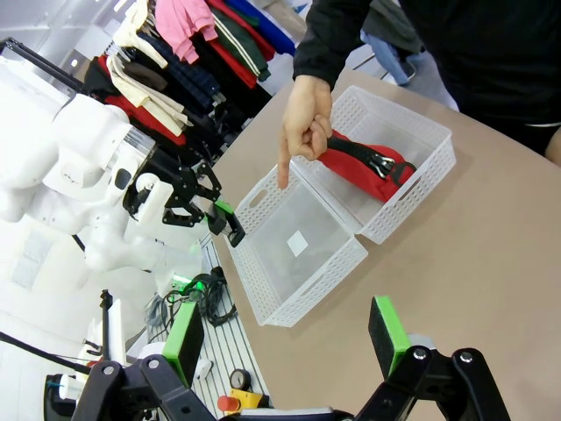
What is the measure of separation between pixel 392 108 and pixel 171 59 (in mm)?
1583

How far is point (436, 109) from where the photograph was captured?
1.756 feet

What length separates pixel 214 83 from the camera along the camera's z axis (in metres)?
1.824

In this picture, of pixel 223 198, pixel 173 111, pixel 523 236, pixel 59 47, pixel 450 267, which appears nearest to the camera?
pixel 523 236

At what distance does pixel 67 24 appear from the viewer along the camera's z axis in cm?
288.1

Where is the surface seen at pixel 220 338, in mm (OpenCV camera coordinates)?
(-173, 353, 863)

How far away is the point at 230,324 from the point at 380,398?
846 millimetres

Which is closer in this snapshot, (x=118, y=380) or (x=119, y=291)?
(x=118, y=380)

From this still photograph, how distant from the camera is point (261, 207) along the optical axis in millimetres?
708

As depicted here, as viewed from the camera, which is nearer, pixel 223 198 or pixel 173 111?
pixel 223 198

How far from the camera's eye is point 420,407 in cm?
33.5

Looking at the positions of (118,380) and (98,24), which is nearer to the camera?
(118,380)

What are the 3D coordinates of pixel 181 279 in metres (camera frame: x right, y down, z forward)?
(-0.326, 0.207, 1.004)

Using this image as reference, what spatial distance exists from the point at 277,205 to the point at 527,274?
1.709ft

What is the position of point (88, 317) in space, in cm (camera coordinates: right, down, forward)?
(-157.6, 83.0, 218.6)

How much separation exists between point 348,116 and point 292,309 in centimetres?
41.6

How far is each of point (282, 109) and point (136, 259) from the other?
642mm

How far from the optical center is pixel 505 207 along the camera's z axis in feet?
1.236

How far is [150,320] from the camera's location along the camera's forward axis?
114.4cm

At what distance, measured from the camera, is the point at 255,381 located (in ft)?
2.316

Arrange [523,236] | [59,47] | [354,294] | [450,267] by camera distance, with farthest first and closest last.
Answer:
[59,47] > [354,294] > [450,267] > [523,236]

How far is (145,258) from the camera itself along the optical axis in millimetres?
933

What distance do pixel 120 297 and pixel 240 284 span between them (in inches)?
80.40
